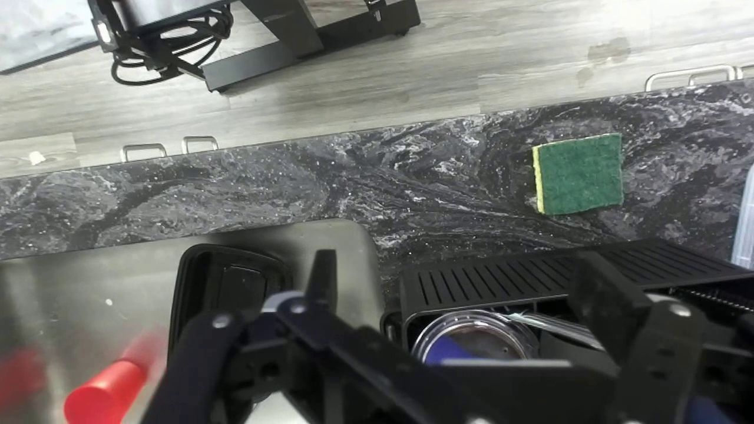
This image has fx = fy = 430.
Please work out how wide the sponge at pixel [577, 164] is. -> Roughly 8.0cm.
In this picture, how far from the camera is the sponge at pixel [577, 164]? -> Roughly 42.3cm.
